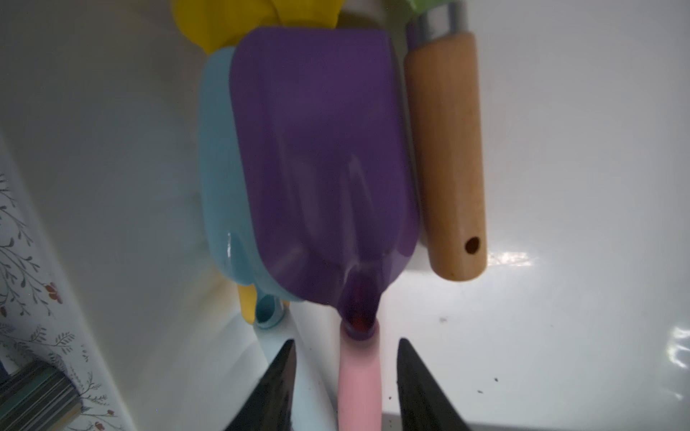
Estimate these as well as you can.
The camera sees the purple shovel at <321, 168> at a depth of 0.075 m.
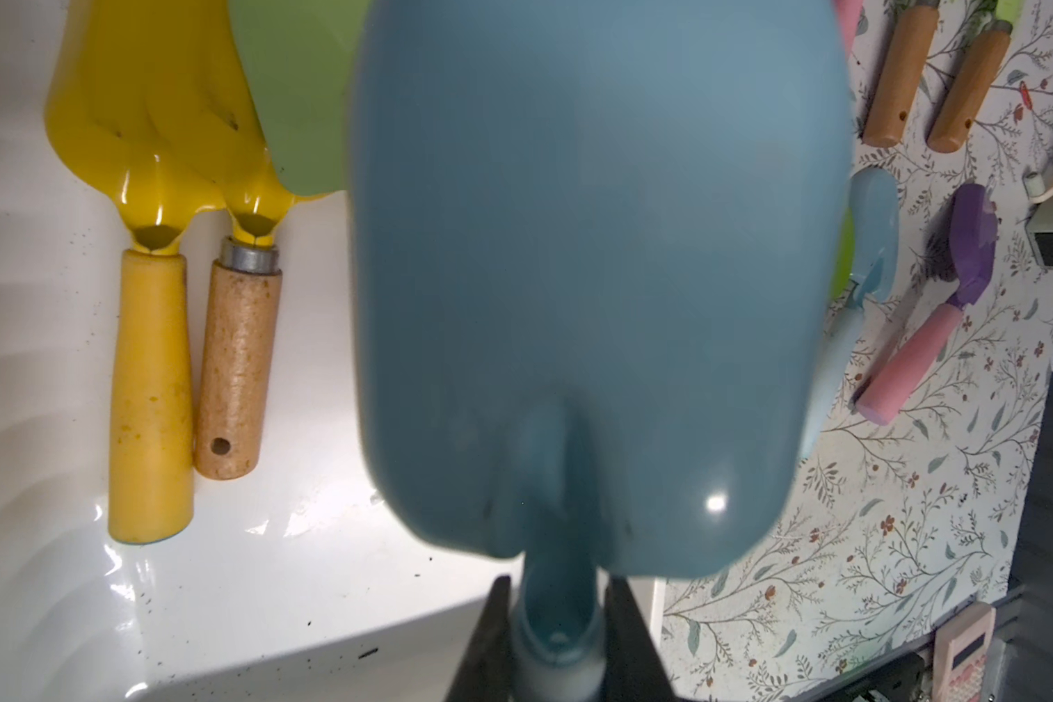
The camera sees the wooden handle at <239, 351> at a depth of 0.165 m.
